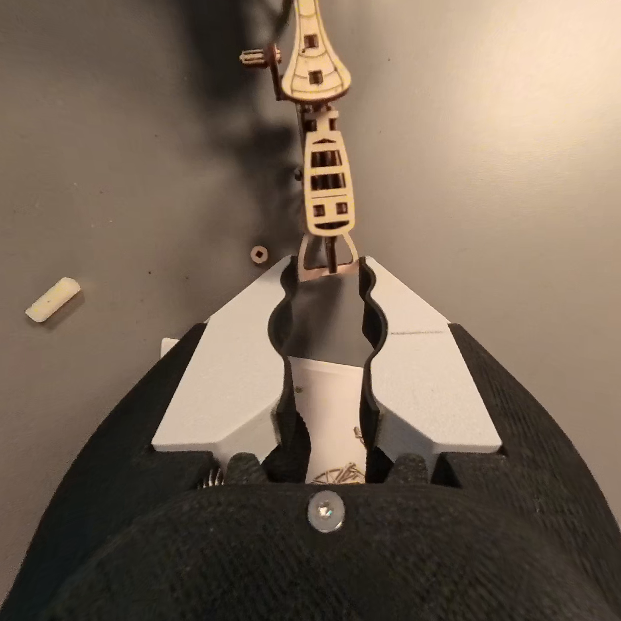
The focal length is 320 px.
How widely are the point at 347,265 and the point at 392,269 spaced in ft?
0.09

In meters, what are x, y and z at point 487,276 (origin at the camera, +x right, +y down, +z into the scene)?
(0.093, -0.019, 0.160)

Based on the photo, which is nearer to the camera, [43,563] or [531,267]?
[43,563]

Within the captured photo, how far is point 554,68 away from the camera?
13.8 cm

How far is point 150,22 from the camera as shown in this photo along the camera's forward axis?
151 mm

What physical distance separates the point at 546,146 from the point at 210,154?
167mm

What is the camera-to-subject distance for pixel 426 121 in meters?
0.15

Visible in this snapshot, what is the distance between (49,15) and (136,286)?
13.6cm

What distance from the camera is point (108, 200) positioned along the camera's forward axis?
170 mm

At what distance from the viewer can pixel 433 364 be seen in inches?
3.17

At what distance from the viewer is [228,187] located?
16.3 cm

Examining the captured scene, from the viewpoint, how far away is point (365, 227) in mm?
161

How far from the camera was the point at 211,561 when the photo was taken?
4.9 centimetres

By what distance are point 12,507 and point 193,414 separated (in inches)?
8.79

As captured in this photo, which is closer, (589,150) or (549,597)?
(549,597)

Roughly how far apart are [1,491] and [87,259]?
0.15 meters

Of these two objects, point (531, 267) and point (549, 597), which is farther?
point (531, 267)

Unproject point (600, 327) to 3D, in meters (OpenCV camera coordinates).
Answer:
(0.153, 0.008, 0.160)

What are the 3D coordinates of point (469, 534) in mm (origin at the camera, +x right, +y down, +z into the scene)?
(24, 33, 49)

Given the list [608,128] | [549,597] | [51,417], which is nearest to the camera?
[549,597]

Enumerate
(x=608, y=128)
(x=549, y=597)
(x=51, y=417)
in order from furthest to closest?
(x=51, y=417) → (x=608, y=128) → (x=549, y=597)

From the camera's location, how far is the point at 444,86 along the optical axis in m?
0.14

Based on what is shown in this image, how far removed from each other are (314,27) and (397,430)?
0.11 meters
